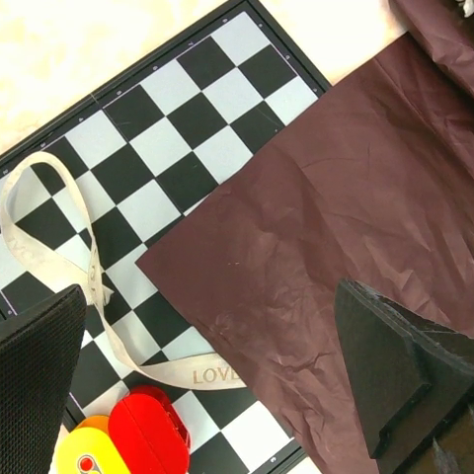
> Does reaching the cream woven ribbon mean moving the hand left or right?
left
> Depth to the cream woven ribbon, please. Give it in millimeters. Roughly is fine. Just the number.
304
